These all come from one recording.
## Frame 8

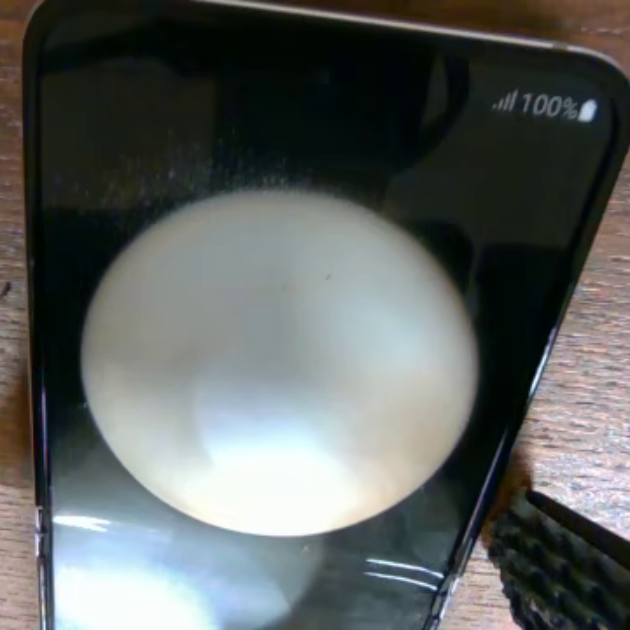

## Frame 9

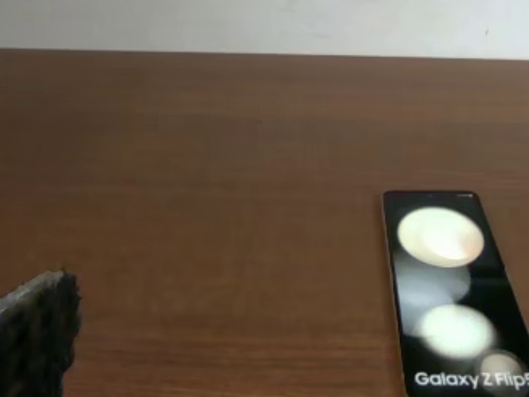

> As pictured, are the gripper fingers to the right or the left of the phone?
left
